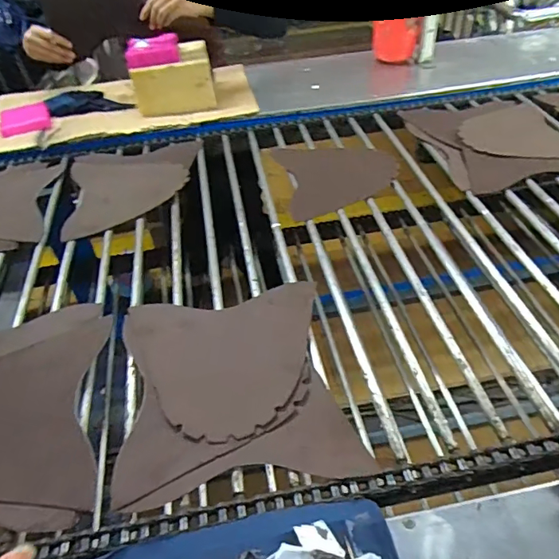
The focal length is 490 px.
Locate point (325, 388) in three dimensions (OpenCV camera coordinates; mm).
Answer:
(54, 128, 577)

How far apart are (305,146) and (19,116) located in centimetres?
65.2

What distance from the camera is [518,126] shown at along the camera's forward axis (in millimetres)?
997

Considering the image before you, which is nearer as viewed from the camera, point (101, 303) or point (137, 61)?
point (101, 303)

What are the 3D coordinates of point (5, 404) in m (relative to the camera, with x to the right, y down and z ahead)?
(-0.320, 0.146, 0.573)

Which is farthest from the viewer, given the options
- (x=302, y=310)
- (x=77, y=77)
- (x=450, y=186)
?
(x=77, y=77)

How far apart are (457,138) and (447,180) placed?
0.14 metres

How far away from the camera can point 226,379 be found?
2.045ft

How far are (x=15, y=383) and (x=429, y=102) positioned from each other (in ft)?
3.31

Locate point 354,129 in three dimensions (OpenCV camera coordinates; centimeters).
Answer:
(16.1, -32.1, 105.3)

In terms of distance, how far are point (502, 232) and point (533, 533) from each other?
1.522 feet

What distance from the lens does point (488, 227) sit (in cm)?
78.2

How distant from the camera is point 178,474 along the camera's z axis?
514 millimetres

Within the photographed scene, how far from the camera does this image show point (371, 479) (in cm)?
50.5

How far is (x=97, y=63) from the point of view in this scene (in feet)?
5.13

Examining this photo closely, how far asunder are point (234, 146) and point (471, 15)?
106.6 centimetres

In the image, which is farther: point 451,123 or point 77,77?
point 77,77

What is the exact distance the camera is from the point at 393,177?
2.951ft

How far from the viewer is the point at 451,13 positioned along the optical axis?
5.610ft

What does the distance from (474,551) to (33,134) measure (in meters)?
1.10

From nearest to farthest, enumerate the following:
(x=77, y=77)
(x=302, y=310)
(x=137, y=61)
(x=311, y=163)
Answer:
(x=302, y=310) → (x=311, y=163) → (x=137, y=61) → (x=77, y=77)

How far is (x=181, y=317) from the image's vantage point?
0.68 meters

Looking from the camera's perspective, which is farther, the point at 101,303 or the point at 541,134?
the point at 541,134
